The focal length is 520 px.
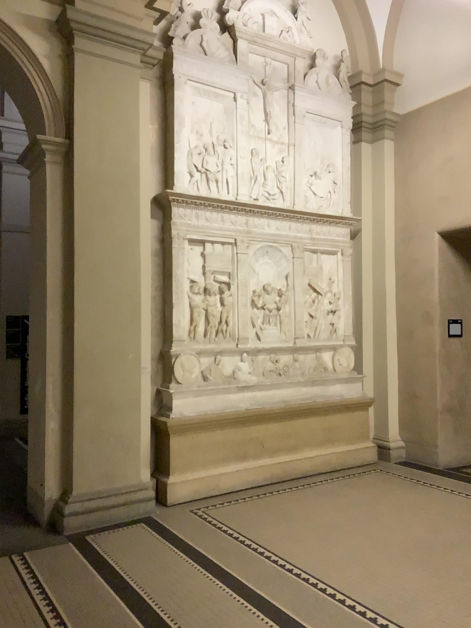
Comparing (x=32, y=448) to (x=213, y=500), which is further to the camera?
(x=213, y=500)

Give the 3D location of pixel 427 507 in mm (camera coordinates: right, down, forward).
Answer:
(1661, 1733, 4531)

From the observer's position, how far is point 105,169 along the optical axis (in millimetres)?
4508

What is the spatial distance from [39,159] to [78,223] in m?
0.65

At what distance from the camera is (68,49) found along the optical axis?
4.39m

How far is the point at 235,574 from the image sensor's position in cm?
338

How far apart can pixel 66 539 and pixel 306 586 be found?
1.87 meters

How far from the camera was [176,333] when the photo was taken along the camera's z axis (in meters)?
4.96

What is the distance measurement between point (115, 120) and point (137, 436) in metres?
2.77

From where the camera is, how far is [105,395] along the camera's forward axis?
4.45 m

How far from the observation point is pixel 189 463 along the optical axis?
490 centimetres

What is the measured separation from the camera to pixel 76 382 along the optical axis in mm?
4336

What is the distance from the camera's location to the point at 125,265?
4.59 m

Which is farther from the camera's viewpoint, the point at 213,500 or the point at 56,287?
the point at 213,500

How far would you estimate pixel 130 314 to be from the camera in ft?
15.1

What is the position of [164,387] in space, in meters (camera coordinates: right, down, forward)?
(-0.66, 0.76, 4.93)

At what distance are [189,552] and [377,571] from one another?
1283mm

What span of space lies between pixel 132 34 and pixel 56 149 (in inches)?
48.2

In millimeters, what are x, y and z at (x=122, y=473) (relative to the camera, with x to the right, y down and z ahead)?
(-959, 1427, 4500)

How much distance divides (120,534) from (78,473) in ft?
2.03
